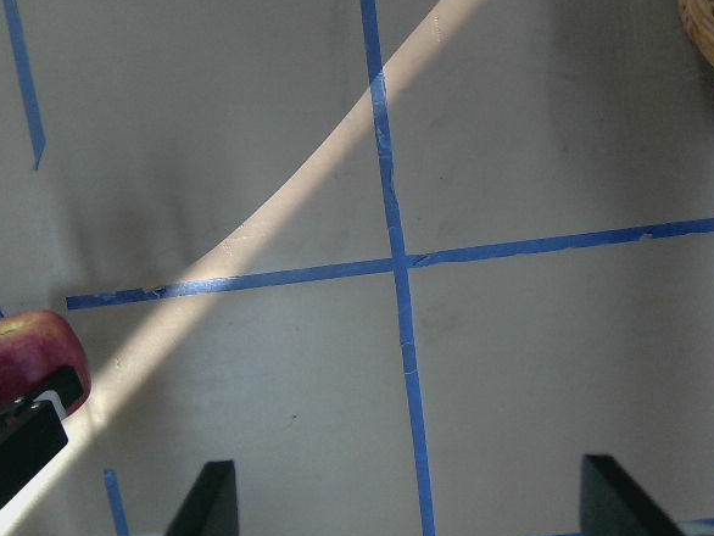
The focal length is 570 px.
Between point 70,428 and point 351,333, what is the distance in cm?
23.3

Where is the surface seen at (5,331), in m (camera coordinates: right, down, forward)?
(-0.221, 0.040, 0.357)

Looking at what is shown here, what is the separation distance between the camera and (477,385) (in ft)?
1.395

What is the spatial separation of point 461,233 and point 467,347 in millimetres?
86

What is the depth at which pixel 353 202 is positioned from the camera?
0.402 meters

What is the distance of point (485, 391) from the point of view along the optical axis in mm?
426

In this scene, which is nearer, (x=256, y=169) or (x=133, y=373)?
(x=256, y=169)

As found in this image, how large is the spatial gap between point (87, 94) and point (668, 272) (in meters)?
0.428

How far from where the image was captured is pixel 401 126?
39.0 cm

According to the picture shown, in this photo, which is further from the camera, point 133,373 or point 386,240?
point 133,373

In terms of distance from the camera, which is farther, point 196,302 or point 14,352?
point 196,302

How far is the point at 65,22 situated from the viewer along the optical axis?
0.385m

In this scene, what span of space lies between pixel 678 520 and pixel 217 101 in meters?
0.473

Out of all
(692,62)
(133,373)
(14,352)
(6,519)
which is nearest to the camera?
(14,352)

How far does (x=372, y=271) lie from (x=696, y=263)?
0.232m

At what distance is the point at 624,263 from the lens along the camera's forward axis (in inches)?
15.90

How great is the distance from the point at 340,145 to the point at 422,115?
6.0cm

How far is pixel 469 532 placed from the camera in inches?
17.71

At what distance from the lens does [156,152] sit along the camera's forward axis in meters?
0.399

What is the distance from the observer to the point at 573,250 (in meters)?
0.403

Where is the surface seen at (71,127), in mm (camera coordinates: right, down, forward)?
(-200, -99, 398)

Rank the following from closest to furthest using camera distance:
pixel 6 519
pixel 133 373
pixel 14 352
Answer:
pixel 14 352 < pixel 133 373 < pixel 6 519

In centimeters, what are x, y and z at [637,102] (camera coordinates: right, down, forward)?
(19.1, -11.2, 38.2)
